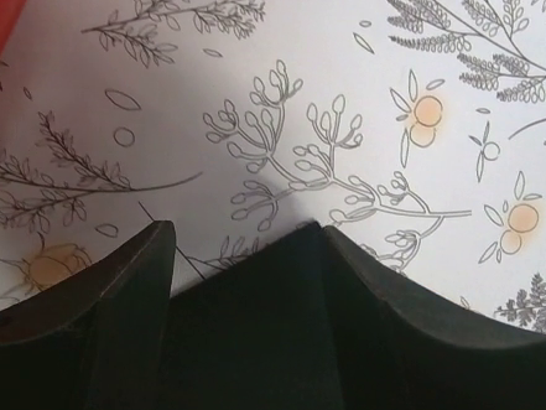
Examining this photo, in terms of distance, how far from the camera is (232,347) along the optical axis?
17.1 centimetres

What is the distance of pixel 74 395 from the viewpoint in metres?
0.069

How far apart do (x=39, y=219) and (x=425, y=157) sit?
13.0 cm

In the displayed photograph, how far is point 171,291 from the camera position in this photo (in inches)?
6.44

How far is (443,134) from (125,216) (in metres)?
0.112

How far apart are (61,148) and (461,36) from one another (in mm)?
136

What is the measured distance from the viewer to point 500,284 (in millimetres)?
191

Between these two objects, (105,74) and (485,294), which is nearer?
(105,74)

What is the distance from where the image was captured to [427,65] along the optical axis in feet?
0.537

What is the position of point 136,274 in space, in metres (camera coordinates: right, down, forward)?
(-0.029, 0.015, 0.103)

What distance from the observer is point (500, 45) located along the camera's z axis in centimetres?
16.8

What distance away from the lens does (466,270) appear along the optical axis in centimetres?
18.6

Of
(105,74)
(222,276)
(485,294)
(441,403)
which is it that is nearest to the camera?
(441,403)

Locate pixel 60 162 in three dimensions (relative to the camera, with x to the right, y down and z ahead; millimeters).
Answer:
(-66, -13, 146)

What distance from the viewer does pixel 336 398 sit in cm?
18.4

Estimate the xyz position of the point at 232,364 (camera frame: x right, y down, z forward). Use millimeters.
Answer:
(-14, 56, 173)

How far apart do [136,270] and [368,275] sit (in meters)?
0.049

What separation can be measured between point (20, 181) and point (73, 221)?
0.020 m

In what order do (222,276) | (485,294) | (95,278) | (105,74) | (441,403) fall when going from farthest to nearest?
(485,294) → (222,276) → (105,74) → (95,278) → (441,403)

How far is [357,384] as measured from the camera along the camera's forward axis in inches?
3.96

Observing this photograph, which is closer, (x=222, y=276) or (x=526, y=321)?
(x=222, y=276)

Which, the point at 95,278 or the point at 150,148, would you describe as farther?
the point at 150,148
